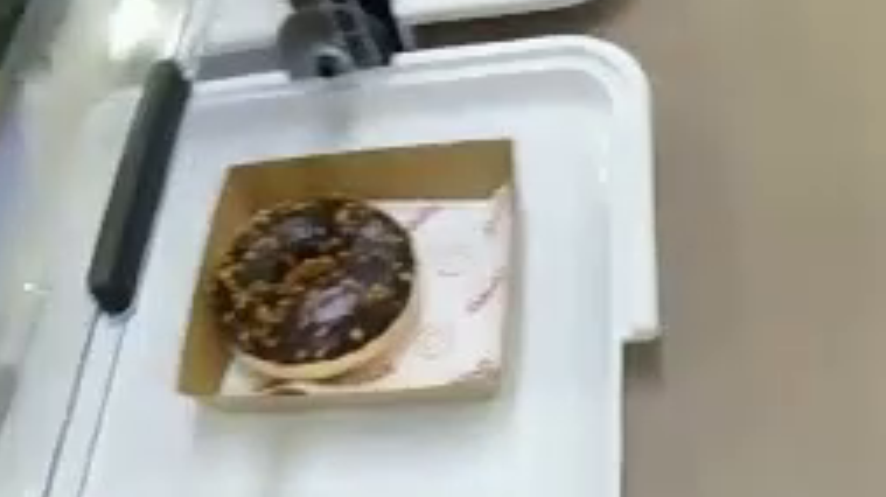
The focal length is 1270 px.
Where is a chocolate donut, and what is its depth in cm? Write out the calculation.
Pixel: (313, 292)
Edge pixels: (211, 288), (414, 288)
Apparent span = 414 − 211 = 203 px
Actual span ≈ 9.1 cm
Distance from the camera = focal length × actual span / apparent span = 1270 × 9.1 / 203 = 56.9 cm
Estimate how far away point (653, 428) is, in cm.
50.6
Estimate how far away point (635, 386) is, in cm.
51.9
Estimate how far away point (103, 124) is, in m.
0.395
